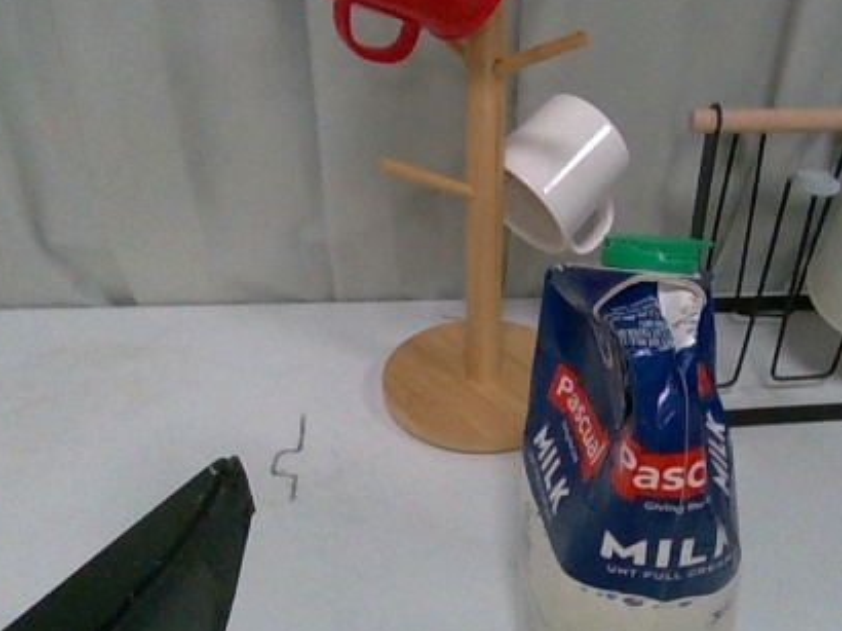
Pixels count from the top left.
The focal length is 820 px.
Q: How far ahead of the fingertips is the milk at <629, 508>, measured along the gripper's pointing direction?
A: 9.6 centimetres ahead.
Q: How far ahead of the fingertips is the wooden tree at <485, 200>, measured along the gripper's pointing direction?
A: 33.0 centimetres ahead.
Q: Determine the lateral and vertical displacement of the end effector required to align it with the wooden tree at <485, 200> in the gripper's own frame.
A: In the gripper's frame, pointing the fingers straight at the wooden tree at <485, 200> calls for a shift of 1.4 centimetres left and 10.7 centimetres down.
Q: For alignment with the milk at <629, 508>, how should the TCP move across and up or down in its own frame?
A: The alignment correction needed for the milk at <629, 508> in the gripper's own frame is 3.0 centimetres right and 10.2 centimetres down.
